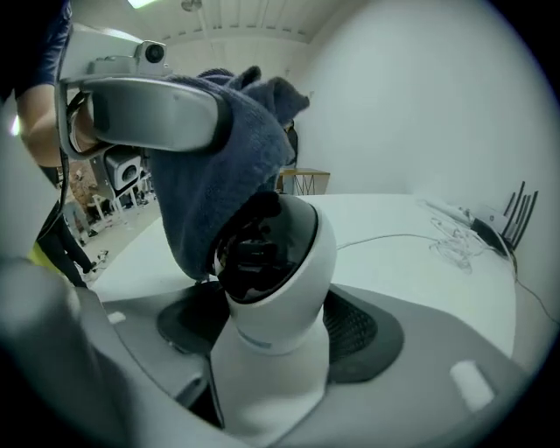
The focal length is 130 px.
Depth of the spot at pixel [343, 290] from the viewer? approximately 0.068 m
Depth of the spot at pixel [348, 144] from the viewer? approximately 1.041 m
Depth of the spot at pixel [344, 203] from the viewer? approximately 0.397 m
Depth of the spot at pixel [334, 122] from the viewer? approximately 1.142 m
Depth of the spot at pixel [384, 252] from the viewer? approximately 0.186 m
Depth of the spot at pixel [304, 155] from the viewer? approximately 1.945 m
